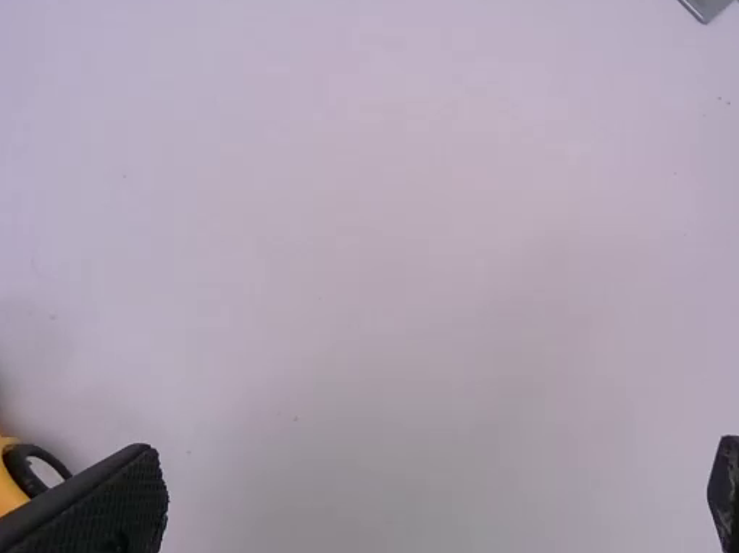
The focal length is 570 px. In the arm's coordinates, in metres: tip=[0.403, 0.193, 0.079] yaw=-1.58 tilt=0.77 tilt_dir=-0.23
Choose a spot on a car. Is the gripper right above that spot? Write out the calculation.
Car: at (9, 472)
Where the gripper would land: (371, 457)
Error right in the image ≈ -0.106 m
Error up in the image ≈ -0.002 m
Image right, in the arm's axes = (cos(yaw), sin(yaw)) = (cos(-1.58), sin(-1.58)) = (-0.009, -1.000)
Image up, in the arm's axes = (-sin(yaw), cos(yaw)) = (1.000, -0.009)
Move = error right × image right + error up × image up = -0.106 × (-0.009, -1.000) + (-0.002) × (1.000, -0.009) = (-0.001, 0.106) m
Goal = tip + move = (0.403, 0.193) + (-0.001, 0.106) = (0.402, 0.299) m
Distance to move = √((-0.001)² + 0.106²) = 0.106 m
Lined up (within 0.02 m)? 0.106 ≥ 0.02, so no
